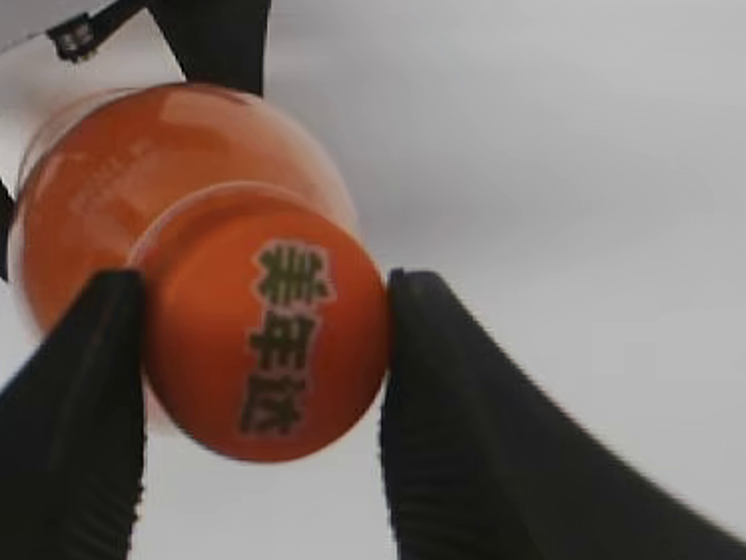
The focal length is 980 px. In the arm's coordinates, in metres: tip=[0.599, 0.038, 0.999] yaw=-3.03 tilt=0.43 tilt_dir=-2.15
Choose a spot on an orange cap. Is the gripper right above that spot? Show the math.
Orange cap: pixel (268, 329)
Spot straight below the gripper: (268, 351)
Error right in the image ≈ -0.003 m
Error up in the image ≈ 0.006 m
Image right, in the arm's axes = (cos(yaw), sin(yaw)) = (cos(-3.03), sin(-3.03)) = (-0.994, -0.111)
Image up, in the arm's axes = (-sin(yaw), cos(yaw)) = (0.111, -0.994)
Move = error right × image right + error up × image up = -0.003 × (-0.994, -0.111) + 0.006 × (0.111, -0.994) = (0.004, -0.006) m
New position = tip + move = (0.599, 0.038) + (0.004, -0.006) = (0.603, 0.032) m
Length of the move = √(0.004² + (-0.006)²) = 0.007 m
Lined up (within 0.02 m)? 0.007 < 0.02, so yes
